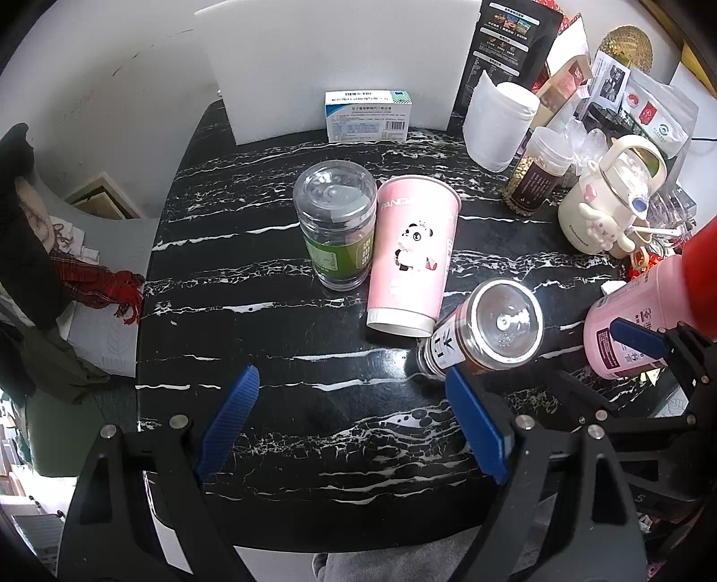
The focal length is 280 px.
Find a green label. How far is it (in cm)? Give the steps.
Position in the image: (344, 261)
Edges: (311, 258), (372, 252)
Size in the image = √((372 − 311)² + (258 − 252)²) = 61 px
Actual size ≈ 5.1 cm
Depth = focal length × actual size ÷ size in the image = 280 × 5.1 ÷ 61 = 23.4 cm
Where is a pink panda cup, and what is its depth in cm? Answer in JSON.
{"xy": [416, 209], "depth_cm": 22.9}
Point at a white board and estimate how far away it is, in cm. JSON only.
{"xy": [277, 55], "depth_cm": 25.6}
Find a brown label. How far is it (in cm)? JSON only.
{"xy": [536, 185], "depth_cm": 26.8}
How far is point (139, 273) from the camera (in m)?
0.613
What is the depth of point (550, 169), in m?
0.240
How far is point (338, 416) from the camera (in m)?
0.239
